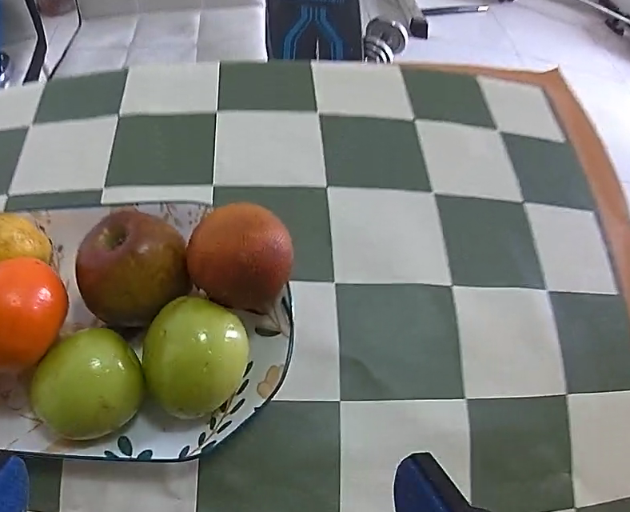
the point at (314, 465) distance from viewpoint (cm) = 26
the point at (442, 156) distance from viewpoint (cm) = 38
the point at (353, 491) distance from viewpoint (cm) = 25
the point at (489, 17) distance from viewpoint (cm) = 185
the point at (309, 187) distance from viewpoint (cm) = 35
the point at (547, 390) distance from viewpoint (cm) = 29
